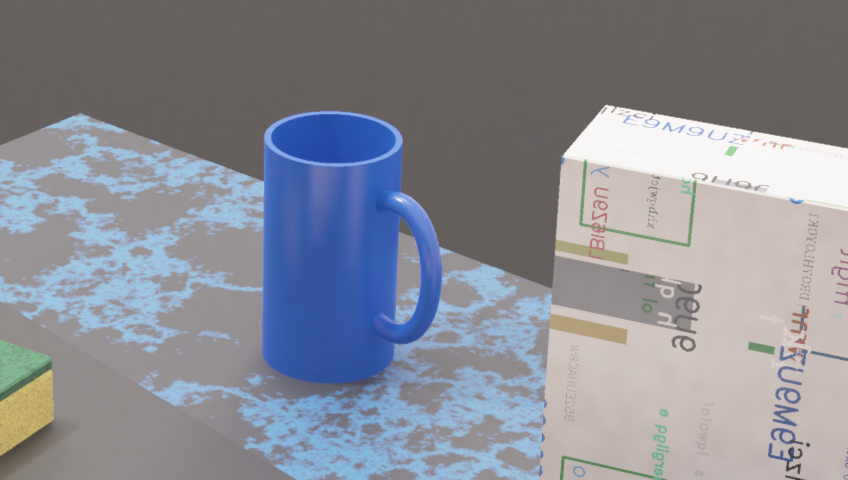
[request] How far is it from the mug at pixel (338, 248) over to the spot at (357, 333)?
[reply] Approx. 4.8 cm
[request] What's the extra depth of the spot at (402, 238) beyond the mug at pixel (338, 248)?
[reply] Approx. 18.0 cm
[request] Judging from the image, how far is the spot at (393, 337) from the spot at (402, 238)?
[reply] Approx. 16.9 cm
[request] what is distance of the spot at (357, 333) to the camera
[reply] Approx. 116.1 cm
[request] How far does the camera sit from the spot at (59, 235)?
[reply] Approx. 130.4 cm
[request] Looking at this photo, what's the depth of the spot at (393, 337)?
[reply] Approx. 115.6 cm
[request] Report the depth value at the spot at (346, 465).
[reply] Approx. 110.1 cm
[request] How far is the spot at (509, 334) from me, looking through this camera?
[reply] Approx. 122.2 cm
